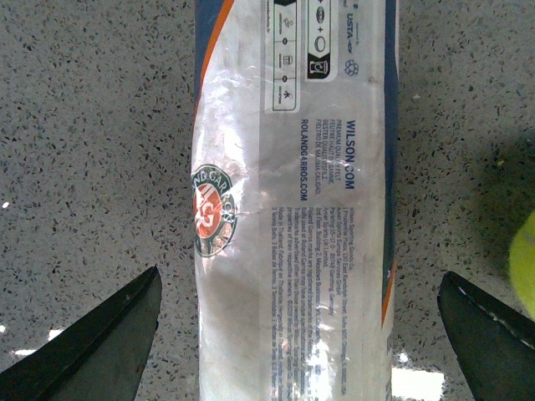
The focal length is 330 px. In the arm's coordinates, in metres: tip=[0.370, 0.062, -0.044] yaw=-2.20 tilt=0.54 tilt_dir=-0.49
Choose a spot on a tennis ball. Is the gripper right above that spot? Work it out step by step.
Tennis ball: pixel (519, 281)
Spot straight below the gripper: (293, 279)
Gap right in the image ≈ 0.095 m
Gap up in the image ≈ -0.009 m
Image right, in the arm's axes = (cos(yaw), sin(yaw)) = (cos(-2.20), sin(-2.20)) = (-0.589, -0.808)
Image up, in the arm's axes = (-sin(yaw), cos(yaw)) = (0.808, -0.589)
Move = gap right * image right + gap up * image up = 0.095 * (-0.589, -0.808) + (-0.009) * (0.808, -0.589) = (-0.063, -0.071) m
New position = tip + move = (0.370, 0.062) + (-0.063, -0.071) = (0.307, -0.009) m
Distance to move = sqrt((-0.063)^2 + (-0.071)^2) = 0.095 m
Lined up (within 0.02 m)? 0.095 >= 0.02, so no
